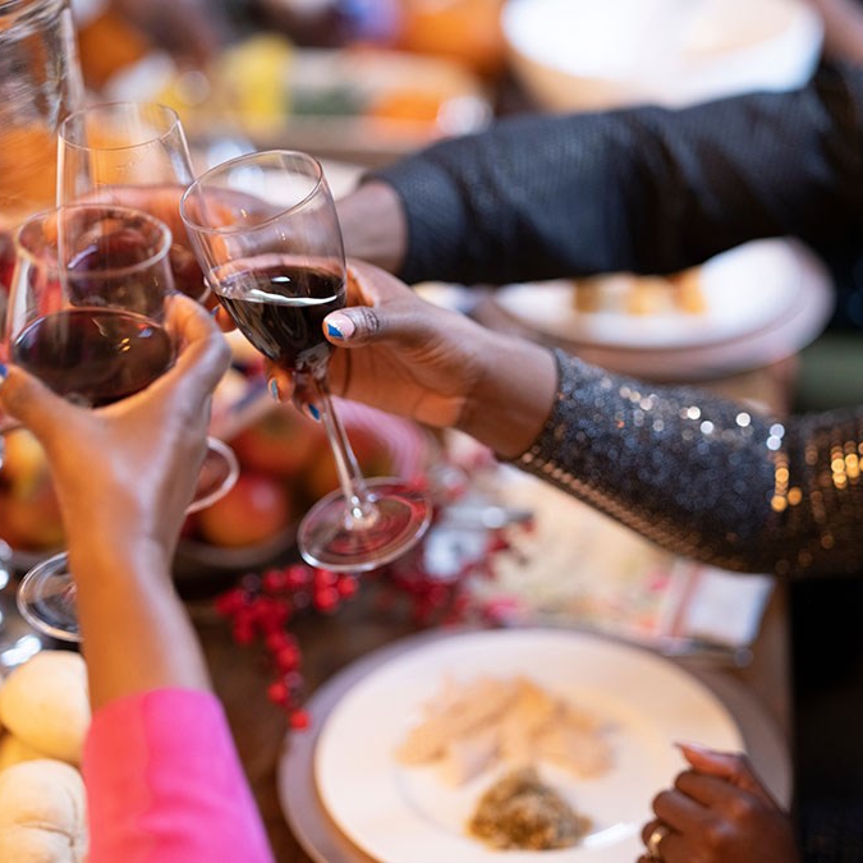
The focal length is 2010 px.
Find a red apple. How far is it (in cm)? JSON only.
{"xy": [247, 513], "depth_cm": 135.8}
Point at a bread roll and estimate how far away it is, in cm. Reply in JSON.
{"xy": [49, 705], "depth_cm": 105.7}
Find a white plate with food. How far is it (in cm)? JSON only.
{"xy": [682, 313], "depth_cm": 172.7}
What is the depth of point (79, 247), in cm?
106.6
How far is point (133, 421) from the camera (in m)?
0.95
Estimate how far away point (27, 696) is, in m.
1.06
